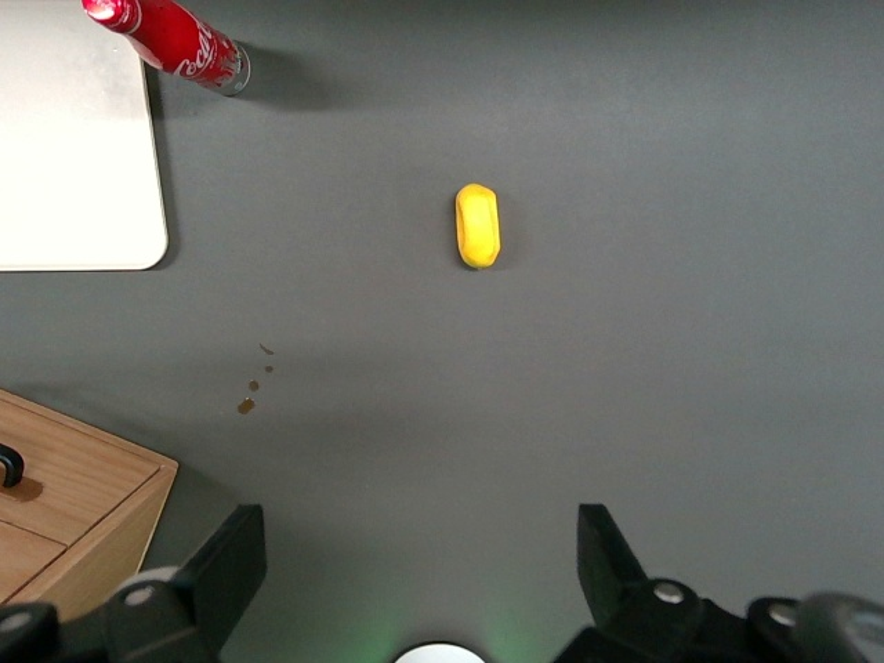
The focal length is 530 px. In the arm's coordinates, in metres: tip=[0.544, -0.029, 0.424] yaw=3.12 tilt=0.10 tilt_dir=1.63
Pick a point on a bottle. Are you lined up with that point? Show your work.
Bottle: at (167, 35)
Going straight down, the gripper lands at: (437, 290)
Offset right in the picture: about -0.190 m
Offset up in the picture: about 0.213 m
Picture right, in the arm's axes = (cos(yaw), sin(yaw)) = (cos(3.12), sin(3.12)) = (-1.000, 0.022)
Picture up, in the arm's axes = (-sin(yaw), cos(yaw)) = (-0.022, -1.000)
Move = offset right * picture right + offset up * picture up = -0.190 * (-1.000, 0.022) + 0.213 * (-0.022, -1.000) = (0.185, -0.217) m
Target = tip + move = (0.544, -0.029) + (0.185, -0.217) = (0.729, -0.246) m
Length of the move = sqrt(0.185^2 + (-0.217)^2) = 0.285 m
Lined up (within 0.02 m)? 0.285 >= 0.02, so no
